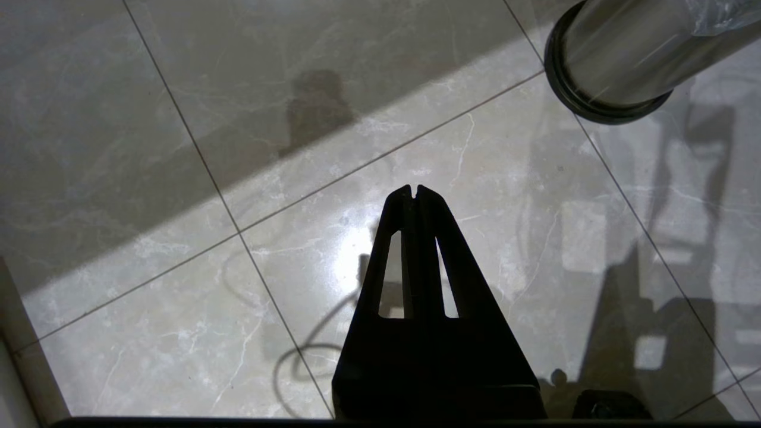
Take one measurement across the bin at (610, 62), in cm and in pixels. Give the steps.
Real size ~ 24.1 cm
Edges: (543, 62), (717, 62)
Apparent size = 717 - 543 = 174 px
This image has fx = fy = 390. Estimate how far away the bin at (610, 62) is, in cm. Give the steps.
Distance from the camera = focal length * real size / apparent size = 390 * 24.1 / 174 = 54.0 cm
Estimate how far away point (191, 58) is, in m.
0.66
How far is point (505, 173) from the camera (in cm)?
64.1
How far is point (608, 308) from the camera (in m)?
0.62
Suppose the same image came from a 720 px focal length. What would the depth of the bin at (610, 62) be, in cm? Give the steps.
Distance from the camera = focal length * real size / apparent size = 720 * 24.1 / 174 = 99.7 cm
